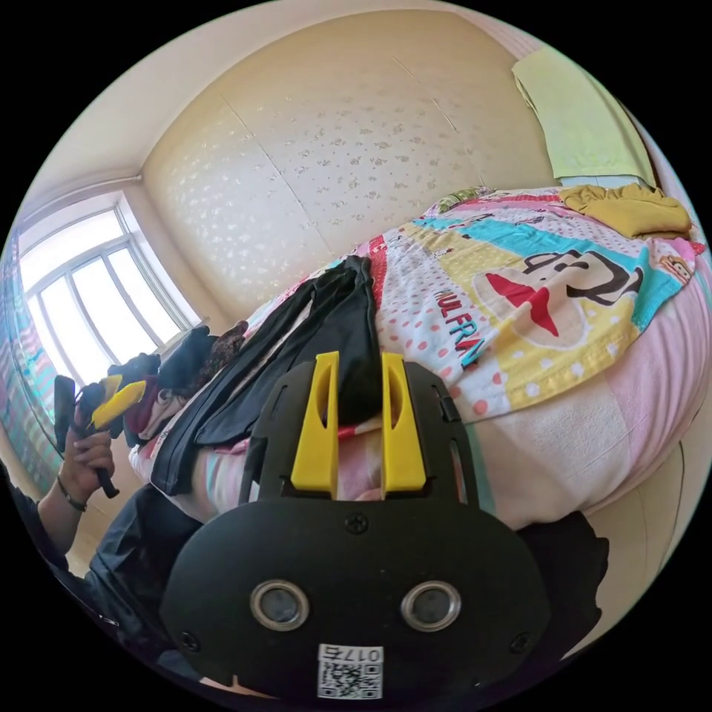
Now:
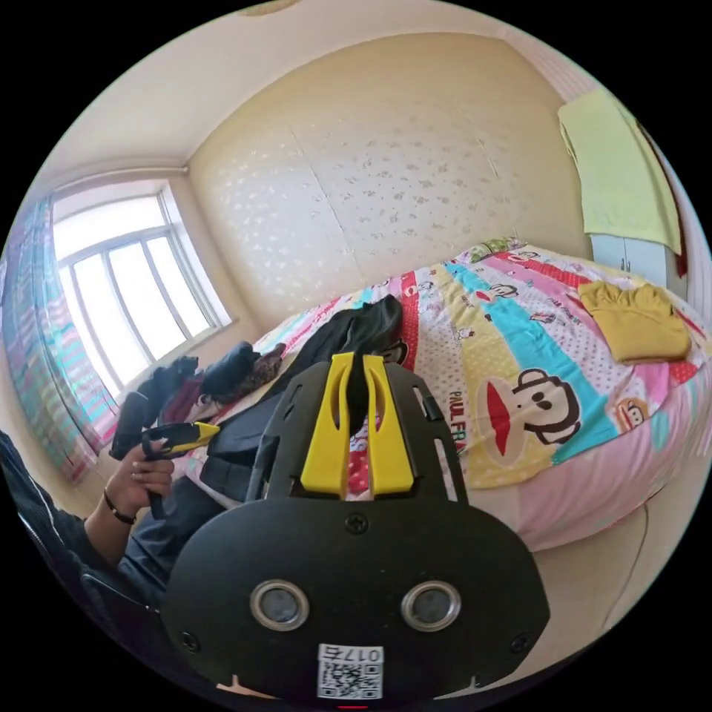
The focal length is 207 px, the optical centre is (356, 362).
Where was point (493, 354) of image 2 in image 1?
[482, 256]
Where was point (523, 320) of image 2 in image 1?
[508, 227]
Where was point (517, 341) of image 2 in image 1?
[507, 241]
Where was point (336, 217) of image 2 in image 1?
[293, 193]
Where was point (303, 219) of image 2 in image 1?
[260, 201]
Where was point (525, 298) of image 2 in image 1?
[504, 215]
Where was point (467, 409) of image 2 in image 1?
[466, 300]
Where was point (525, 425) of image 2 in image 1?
[567, 290]
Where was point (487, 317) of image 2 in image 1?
[465, 237]
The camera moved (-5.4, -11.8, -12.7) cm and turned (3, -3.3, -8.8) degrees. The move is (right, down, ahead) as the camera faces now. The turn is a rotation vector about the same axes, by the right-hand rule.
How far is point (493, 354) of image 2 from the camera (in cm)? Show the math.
Same point in image 1: (482, 256)
Lens distortion: too large to triangulate
Estimated depth ≈ 42.2 cm
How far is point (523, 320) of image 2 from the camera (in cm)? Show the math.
Same point in image 1: (508, 227)
Lens distortion: too large to triangulate
Estimated depth ≈ 46.4 cm
